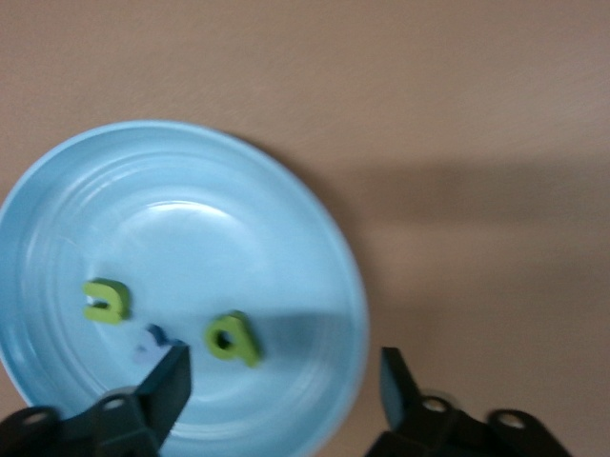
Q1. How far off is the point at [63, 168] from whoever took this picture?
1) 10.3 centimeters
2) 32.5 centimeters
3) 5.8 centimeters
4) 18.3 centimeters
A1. 4)

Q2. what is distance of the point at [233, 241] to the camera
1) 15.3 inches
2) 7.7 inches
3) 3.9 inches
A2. 2)

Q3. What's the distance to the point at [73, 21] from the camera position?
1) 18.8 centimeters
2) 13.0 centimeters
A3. 1)

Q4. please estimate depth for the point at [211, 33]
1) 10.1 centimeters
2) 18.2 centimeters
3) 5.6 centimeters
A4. 2)

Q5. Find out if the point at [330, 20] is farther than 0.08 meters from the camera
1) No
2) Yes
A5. 2)

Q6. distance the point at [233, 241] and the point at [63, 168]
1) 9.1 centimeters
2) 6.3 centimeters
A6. 1)

